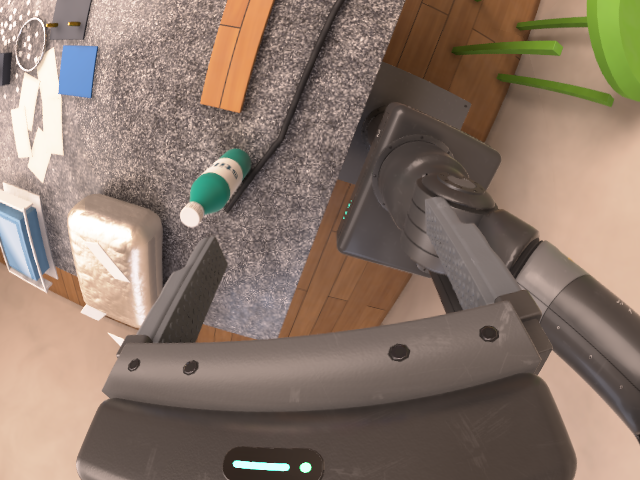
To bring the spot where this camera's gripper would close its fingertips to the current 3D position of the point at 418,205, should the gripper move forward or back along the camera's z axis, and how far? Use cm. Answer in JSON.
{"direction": "forward", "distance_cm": 21.3}

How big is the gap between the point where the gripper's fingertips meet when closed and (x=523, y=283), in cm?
24.8

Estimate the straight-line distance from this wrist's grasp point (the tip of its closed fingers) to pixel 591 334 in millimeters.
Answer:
278

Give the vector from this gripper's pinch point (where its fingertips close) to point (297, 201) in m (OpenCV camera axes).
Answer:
(-0.050, -0.083, 0.515)

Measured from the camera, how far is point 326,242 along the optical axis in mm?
1600

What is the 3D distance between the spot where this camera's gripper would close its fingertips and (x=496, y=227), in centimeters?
25.2

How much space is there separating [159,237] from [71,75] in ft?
1.609

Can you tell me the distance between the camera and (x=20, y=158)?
587 millimetres

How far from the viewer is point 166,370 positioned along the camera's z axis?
66 mm

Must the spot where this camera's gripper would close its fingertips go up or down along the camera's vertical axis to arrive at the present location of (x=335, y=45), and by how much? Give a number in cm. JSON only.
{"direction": "up", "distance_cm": 36.8}

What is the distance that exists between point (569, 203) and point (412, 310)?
1.035 metres

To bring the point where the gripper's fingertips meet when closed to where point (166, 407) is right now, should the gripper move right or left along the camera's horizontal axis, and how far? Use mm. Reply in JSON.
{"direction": "left", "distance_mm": 36}

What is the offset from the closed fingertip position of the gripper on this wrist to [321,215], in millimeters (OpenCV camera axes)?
(4, -53, 533)

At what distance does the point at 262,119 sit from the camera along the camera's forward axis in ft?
1.879

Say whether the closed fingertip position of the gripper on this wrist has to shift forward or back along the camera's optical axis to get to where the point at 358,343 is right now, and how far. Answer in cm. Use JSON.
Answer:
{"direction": "back", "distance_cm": 9.1}

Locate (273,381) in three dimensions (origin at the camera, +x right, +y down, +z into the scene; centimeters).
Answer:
(-1.0, 3.1, 6.0)

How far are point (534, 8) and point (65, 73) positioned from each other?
1.854m

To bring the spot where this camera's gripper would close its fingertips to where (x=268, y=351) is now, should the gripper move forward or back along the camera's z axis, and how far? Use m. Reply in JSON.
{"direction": "back", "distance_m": 0.087}

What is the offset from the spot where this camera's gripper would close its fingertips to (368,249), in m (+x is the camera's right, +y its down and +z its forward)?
(0.104, 0.024, 0.484)

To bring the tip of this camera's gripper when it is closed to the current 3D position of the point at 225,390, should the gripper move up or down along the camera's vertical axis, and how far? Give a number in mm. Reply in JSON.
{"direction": "down", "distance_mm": 37}
